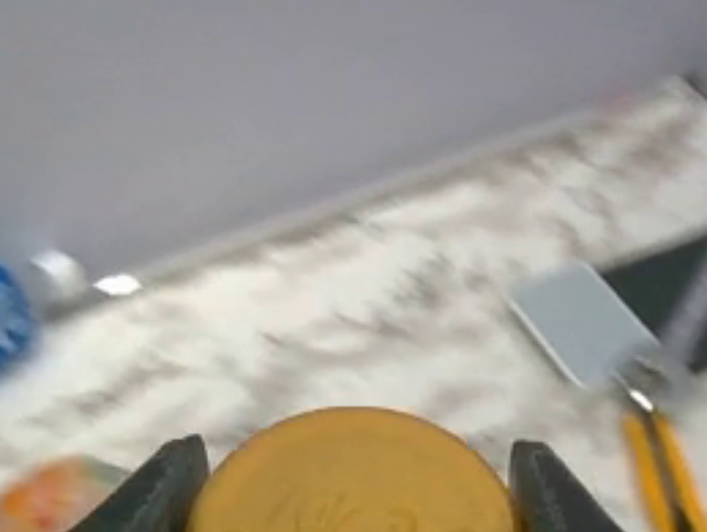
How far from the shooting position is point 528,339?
28.40 inches

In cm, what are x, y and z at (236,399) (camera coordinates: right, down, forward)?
(-7.4, 8.6, 68.1)

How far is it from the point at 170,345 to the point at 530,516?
616 millimetres

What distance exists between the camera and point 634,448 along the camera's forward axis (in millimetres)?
645

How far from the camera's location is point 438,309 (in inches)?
29.23

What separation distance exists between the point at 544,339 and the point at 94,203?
0.31 m

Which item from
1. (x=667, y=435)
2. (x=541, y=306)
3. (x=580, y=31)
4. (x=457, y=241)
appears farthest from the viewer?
(x=580, y=31)

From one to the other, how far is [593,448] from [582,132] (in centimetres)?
32.9

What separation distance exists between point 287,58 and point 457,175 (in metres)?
0.19

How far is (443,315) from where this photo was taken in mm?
738

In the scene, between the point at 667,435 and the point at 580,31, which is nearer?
the point at 667,435

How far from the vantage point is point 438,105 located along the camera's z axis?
0.83 meters

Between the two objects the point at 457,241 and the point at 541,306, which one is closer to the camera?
the point at 541,306

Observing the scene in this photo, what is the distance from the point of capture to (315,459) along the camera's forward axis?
12.6 cm

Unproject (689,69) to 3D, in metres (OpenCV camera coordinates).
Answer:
(0.304, -0.177, 0.963)

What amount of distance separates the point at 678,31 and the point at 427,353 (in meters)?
0.41

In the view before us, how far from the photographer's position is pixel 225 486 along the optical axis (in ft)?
0.41

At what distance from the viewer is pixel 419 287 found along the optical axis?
756 mm

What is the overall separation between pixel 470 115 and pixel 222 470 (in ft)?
2.46

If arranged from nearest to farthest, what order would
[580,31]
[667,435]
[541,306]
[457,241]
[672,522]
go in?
[672,522] < [667,435] < [541,306] < [457,241] < [580,31]

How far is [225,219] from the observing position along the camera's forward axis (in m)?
0.79

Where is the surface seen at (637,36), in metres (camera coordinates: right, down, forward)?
(0.239, -0.192, 0.900)
